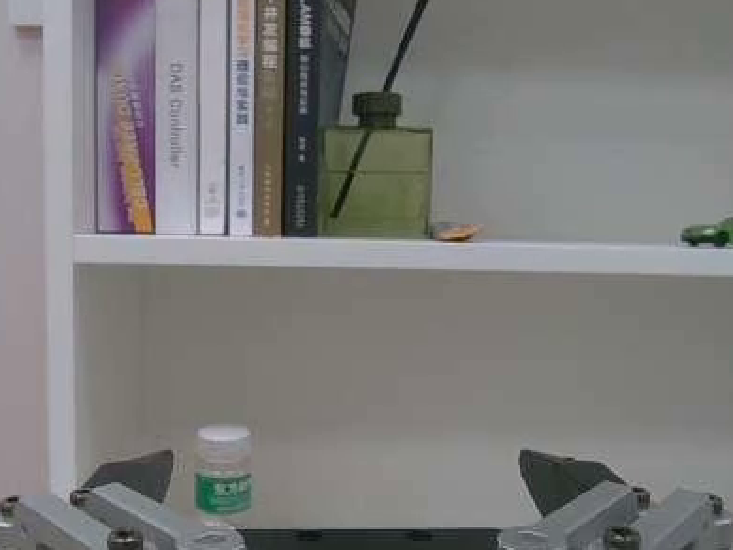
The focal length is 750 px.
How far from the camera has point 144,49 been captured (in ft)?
1.723

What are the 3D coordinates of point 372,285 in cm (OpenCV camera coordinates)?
(0.4, 1.1, 73.6)

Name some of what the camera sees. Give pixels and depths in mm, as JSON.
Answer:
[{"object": "small white bottle", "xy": [221, 469], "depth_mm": 519}]

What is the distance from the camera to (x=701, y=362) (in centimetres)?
78.1

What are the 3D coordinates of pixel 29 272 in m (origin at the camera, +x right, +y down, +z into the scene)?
(-0.334, -0.003, 0.710)

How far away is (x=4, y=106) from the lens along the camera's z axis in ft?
2.282

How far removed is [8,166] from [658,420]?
0.701 meters

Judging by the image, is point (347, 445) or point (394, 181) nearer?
point (394, 181)

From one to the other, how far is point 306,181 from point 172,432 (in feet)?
1.082

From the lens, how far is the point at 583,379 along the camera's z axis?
76.9 centimetres

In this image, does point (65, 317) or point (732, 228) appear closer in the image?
point (65, 317)

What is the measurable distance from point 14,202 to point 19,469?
27.1cm

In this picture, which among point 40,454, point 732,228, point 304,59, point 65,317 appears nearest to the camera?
point 65,317

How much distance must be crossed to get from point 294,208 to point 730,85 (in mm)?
488

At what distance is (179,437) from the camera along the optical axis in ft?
2.378

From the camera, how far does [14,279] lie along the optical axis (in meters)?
0.709

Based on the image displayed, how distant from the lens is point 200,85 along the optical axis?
0.526 m

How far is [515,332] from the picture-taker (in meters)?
0.757
